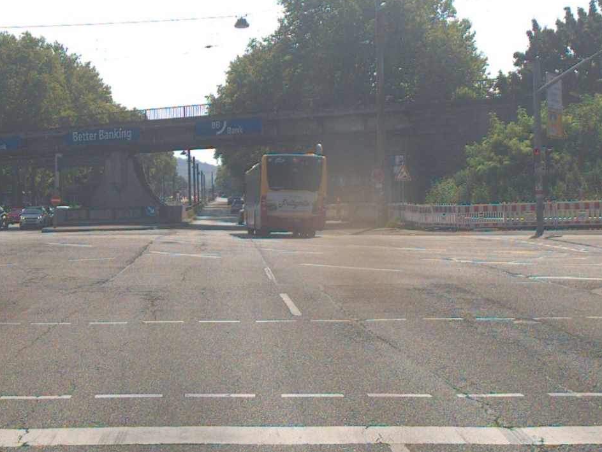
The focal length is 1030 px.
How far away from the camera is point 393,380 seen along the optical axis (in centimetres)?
877

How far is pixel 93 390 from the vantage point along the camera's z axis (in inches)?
325

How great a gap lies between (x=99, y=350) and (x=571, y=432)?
533cm

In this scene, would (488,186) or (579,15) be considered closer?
(488,186)

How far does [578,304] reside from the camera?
48.9ft

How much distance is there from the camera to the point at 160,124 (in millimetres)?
68672

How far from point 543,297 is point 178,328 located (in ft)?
20.6

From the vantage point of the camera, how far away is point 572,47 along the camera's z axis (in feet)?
236

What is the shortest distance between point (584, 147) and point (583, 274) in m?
29.2

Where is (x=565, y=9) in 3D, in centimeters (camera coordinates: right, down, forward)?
(1943, -1517, 7655)

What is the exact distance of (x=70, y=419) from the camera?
23.4 feet

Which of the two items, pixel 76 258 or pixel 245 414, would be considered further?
pixel 76 258

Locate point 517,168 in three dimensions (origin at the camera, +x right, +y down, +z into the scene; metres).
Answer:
(10.01, -2.54, 48.37)

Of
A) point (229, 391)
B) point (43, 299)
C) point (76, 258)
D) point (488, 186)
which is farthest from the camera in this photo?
point (488, 186)

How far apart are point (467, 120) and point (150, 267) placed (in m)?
36.6

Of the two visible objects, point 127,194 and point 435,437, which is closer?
point 435,437

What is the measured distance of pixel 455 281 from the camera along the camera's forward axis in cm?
1877

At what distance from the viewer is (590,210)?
42.0m

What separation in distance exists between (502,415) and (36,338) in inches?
235

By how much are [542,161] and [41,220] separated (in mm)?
34986

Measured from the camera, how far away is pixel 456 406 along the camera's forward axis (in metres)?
7.77

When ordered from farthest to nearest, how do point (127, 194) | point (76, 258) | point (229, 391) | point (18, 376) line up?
1. point (127, 194)
2. point (76, 258)
3. point (18, 376)
4. point (229, 391)

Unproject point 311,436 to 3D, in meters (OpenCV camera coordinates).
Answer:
(0.06, 1.29, 6.64)
